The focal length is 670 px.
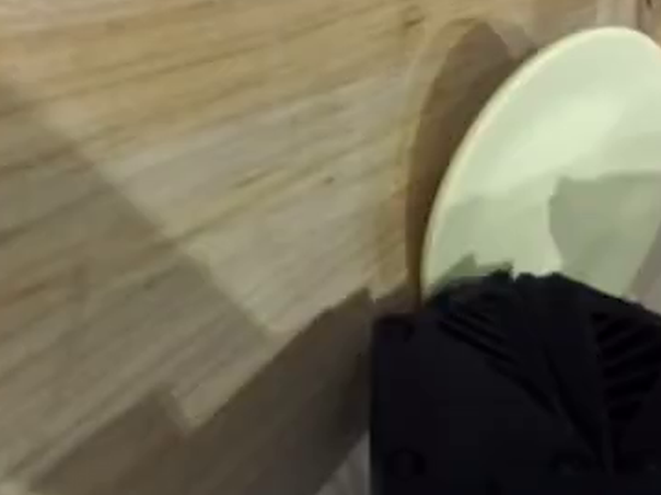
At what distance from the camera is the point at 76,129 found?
0.102m

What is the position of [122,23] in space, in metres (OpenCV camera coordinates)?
(-0.032, -0.035, 0.106)

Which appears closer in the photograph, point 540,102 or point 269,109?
point 269,109

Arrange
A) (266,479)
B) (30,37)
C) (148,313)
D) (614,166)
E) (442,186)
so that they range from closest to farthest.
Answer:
(30,37) < (148,313) < (266,479) < (442,186) < (614,166)

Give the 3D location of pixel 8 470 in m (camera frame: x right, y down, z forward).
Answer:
(-0.047, 0.033, 0.101)

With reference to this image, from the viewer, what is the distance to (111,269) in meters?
0.110

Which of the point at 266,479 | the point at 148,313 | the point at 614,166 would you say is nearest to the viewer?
the point at 148,313

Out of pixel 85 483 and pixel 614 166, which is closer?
pixel 85 483

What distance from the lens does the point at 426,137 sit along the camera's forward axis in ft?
0.565

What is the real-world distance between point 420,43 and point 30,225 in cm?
11.1

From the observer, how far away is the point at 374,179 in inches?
6.44

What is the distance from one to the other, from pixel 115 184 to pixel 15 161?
0.016 meters

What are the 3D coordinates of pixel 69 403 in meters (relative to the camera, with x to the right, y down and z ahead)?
(-0.041, 0.024, 0.107)

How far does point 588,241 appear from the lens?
205mm

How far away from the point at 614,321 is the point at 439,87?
0.251 feet

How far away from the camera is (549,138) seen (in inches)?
7.29

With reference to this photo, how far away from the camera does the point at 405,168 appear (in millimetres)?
167

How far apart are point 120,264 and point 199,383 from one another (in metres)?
0.030

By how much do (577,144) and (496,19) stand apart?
0.047 m

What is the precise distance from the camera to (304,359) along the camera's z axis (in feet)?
0.497

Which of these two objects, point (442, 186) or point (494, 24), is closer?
point (442, 186)

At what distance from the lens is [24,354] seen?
0.330 ft

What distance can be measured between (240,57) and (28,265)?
0.175 ft
